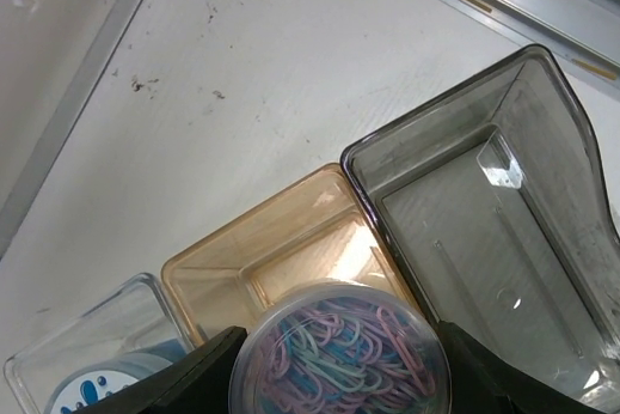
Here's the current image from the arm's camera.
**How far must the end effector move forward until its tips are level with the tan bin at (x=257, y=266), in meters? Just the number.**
0.074

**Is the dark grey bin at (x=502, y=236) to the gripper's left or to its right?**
right

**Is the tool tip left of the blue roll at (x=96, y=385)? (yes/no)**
No.

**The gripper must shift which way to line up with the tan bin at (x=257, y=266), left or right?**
left

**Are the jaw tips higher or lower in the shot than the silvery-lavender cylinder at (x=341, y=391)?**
Higher.

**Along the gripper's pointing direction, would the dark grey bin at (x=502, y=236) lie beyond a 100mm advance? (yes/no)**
No.

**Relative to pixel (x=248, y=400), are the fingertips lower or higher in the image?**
Higher.

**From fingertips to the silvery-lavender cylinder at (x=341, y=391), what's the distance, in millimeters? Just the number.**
30

